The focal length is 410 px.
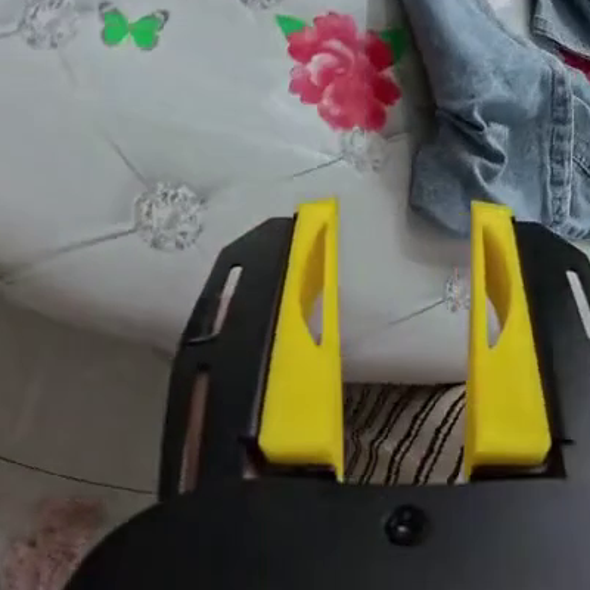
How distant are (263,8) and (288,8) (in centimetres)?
2.7

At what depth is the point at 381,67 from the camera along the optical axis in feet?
1.285

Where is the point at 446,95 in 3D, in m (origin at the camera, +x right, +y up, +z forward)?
(0.157, 0.215, 0.386)

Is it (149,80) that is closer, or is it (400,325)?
(149,80)

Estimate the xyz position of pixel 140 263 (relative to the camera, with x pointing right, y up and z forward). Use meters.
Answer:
(-0.128, 0.022, 0.339)

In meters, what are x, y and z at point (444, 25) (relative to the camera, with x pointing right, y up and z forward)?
(0.153, 0.297, 0.368)

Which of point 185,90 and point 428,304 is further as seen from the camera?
point 428,304

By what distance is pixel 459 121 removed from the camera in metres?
0.391

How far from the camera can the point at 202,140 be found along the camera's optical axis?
1.117ft

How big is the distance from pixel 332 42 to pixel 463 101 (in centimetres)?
15.6

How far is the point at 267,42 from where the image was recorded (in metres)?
0.349

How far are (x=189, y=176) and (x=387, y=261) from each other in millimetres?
212

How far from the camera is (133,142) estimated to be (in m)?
0.322

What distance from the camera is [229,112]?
0.345 meters

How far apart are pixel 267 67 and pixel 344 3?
123mm

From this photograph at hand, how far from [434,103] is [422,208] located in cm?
12.8

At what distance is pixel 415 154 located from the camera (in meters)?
0.417

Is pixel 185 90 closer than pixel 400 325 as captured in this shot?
Yes

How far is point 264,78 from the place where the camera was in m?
0.353

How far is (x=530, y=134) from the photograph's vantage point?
1.414 ft

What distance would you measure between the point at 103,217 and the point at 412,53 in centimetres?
36.6
